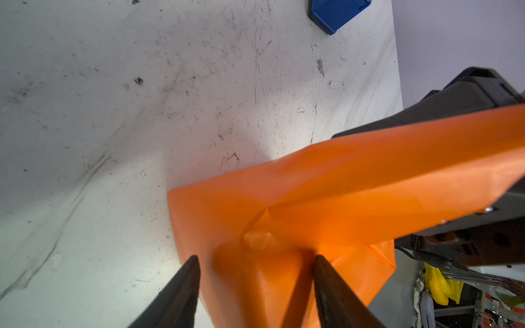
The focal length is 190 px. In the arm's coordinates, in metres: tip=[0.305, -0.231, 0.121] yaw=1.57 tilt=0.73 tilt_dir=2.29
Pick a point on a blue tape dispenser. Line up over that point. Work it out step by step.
Blue tape dispenser: pixel (335, 14)
Where the gripper would land: (256, 268)
Gap right in the image ≈ 0.191 m
Gap up in the image ≈ 0.246 m
Image right, in the arm's axes = (cos(yaw), sin(yaw)) = (cos(1.57), sin(1.57)) = (0.001, 1.000)
Image up, in the arm's axes = (-sin(yaw), cos(yaw)) = (-1.000, 0.001)
Move = gap right × image right + gap up × image up = 0.191 × (0.001, 1.000) + 0.246 × (-1.000, 0.001) = (-0.246, 0.191) m
Goal = tip + move = (0.305, -0.231) + (-0.246, 0.191) = (0.059, -0.040) m
Length of the move = √((-0.246)² + 0.191²) = 0.311 m
Already lined up (within 0.02 m)? 0.311 ≥ 0.02, so no
